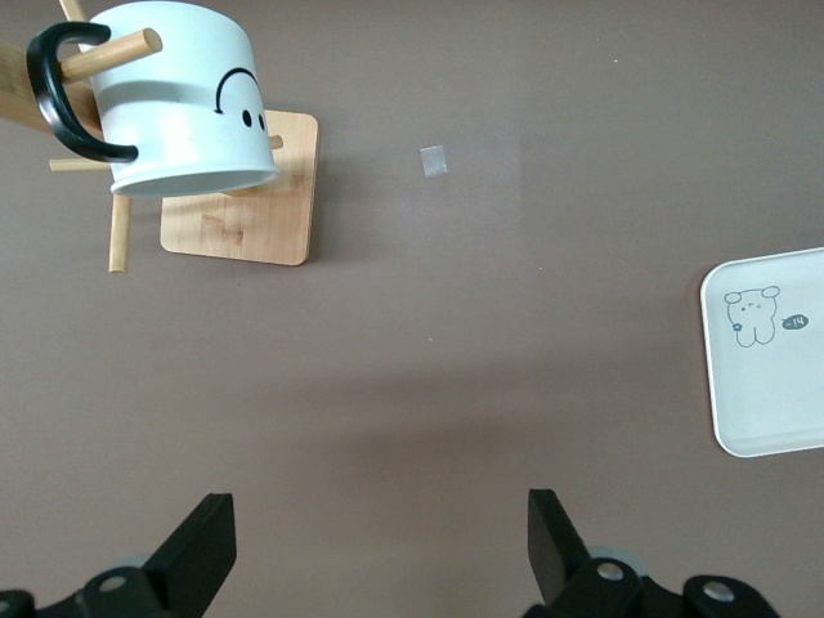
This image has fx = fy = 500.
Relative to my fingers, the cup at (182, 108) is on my left.
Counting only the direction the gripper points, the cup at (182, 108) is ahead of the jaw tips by 10.5 cm.
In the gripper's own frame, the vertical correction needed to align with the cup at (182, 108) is 16.0 cm up.
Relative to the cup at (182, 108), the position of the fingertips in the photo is lower.
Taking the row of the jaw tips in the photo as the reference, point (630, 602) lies below it.
